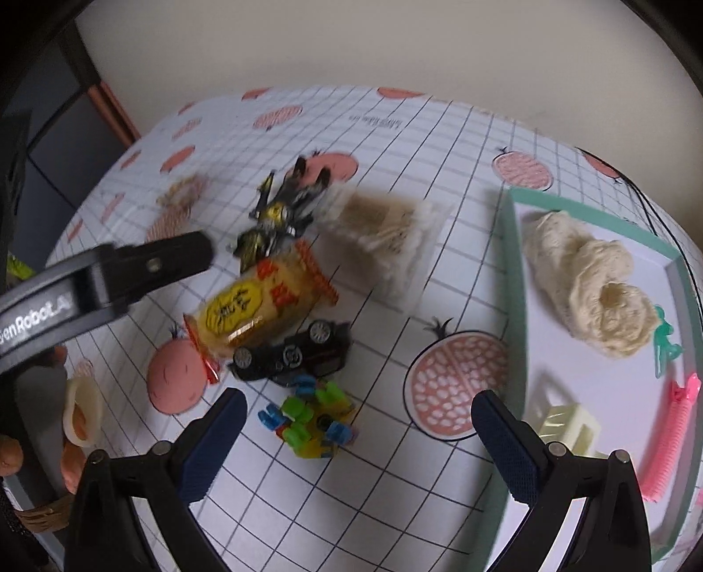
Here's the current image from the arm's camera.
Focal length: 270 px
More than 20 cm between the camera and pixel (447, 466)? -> No
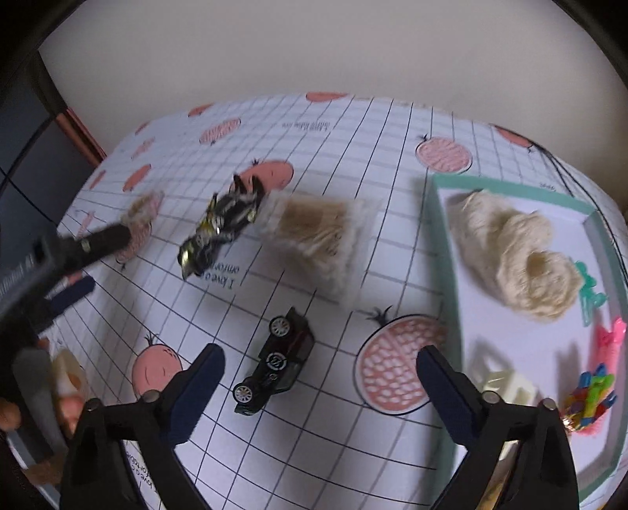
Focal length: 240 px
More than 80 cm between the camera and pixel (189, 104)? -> No
